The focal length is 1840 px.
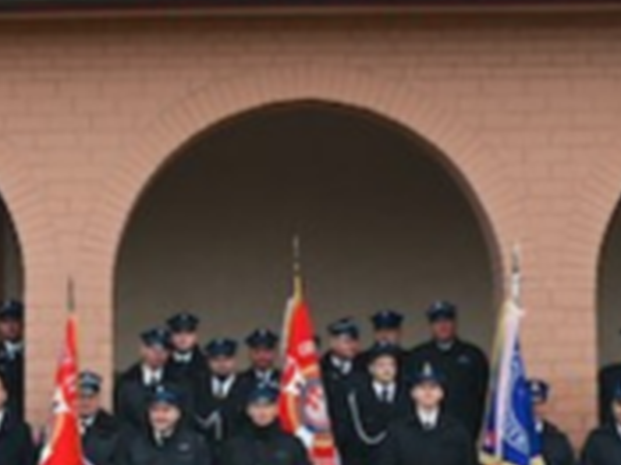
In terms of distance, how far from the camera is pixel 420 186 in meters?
15.1

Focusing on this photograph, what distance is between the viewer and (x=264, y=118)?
1494cm

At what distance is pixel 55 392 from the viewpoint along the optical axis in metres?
11.8

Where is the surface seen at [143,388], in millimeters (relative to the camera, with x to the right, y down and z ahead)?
(-1066, 1001, 11806)

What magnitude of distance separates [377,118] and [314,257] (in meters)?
2.47

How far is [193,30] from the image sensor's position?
40.9 feet

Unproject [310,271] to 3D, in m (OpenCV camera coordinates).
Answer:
(-0.01, 0.31, 14.89)

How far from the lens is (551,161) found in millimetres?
12578

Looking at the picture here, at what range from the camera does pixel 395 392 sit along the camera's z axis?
12369 millimetres

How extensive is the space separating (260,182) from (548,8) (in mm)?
3244

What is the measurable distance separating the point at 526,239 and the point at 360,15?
72.2 inches

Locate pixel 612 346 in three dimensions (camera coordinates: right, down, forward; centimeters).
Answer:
(235, 92, 1525)

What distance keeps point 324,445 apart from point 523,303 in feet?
5.75

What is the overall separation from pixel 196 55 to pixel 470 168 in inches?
76.8

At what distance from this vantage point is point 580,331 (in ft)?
40.7

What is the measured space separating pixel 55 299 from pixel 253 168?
320cm

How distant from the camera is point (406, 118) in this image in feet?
41.1

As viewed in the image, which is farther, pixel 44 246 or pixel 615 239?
pixel 615 239

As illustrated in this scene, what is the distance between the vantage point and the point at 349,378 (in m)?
12.5

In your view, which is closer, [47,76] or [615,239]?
[47,76]
